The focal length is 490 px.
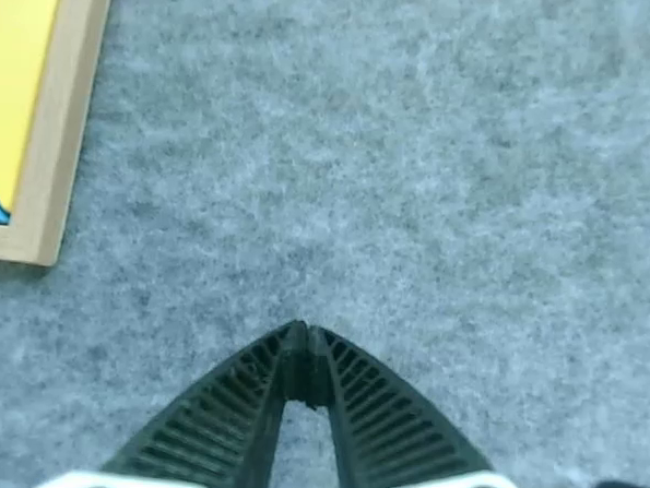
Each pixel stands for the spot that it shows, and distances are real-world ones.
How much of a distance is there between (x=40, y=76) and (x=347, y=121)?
0.089 metres

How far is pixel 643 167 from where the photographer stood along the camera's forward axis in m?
0.133

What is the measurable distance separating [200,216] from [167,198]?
0.037 ft

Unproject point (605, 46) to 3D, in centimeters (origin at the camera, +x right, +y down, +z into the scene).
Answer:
(8.0, -5.6, 13.9)

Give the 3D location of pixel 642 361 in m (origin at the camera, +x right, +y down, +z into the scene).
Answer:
(0.084, 0.031, 0.128)

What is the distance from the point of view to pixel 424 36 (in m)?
0.144

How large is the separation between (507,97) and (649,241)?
2.17 inches

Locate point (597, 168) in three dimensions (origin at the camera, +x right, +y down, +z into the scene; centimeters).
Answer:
(7.5, -2.1, 13.5)

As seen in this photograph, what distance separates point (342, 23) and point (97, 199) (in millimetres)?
89

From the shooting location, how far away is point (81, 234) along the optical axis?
0.146m

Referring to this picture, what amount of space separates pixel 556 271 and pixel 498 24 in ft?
0.241

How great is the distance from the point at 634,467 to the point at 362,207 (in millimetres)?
98

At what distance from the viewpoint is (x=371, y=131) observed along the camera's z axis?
14.2 cm

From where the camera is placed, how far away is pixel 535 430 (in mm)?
128

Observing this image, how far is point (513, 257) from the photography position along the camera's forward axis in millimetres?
134

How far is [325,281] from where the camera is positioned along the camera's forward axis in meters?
0.137

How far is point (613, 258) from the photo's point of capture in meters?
0.132

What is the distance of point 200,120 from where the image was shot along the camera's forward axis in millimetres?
147
